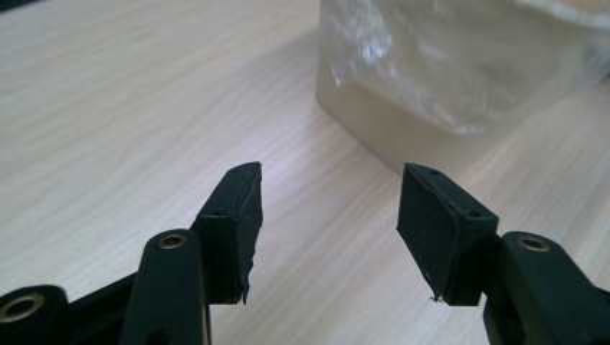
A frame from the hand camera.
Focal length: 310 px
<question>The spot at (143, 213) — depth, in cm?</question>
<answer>From the viewpoint of this photo, the spot at (143, 213) is 21.5 centimetres away.</answer>
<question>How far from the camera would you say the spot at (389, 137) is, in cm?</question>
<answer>The spot at (389, 137) lies at roughly 22.2 centimetres from the camera.</answer>
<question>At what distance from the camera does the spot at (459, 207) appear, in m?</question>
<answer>The camera sees the spot at (459, 207) at a depth of 0.076 metres.</answer>
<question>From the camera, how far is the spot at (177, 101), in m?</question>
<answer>The spot at (177, 101) lies at roughly 0.267 metres from the camera.</answer>
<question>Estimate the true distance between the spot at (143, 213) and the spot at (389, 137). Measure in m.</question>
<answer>The spot at (389, 137) lies at a distance from the spot at (143, 213) of about 0.180 metres.</answer>
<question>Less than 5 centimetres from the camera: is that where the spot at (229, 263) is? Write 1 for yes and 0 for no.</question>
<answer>0</answer>
